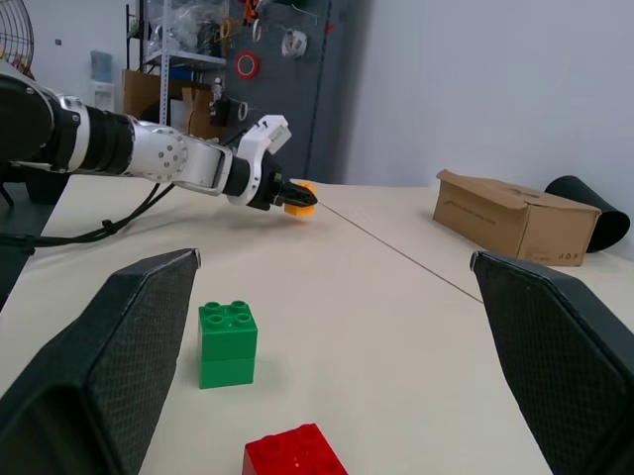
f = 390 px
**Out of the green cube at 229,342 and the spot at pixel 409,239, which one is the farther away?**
The spot at pixel 409,239.

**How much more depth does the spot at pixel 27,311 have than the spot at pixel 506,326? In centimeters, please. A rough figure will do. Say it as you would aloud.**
Eighteen centimetres.

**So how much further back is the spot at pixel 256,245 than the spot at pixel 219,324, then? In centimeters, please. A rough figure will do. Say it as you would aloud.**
Twenty-three centimetres.

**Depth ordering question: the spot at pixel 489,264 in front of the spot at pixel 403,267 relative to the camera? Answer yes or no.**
Yes.

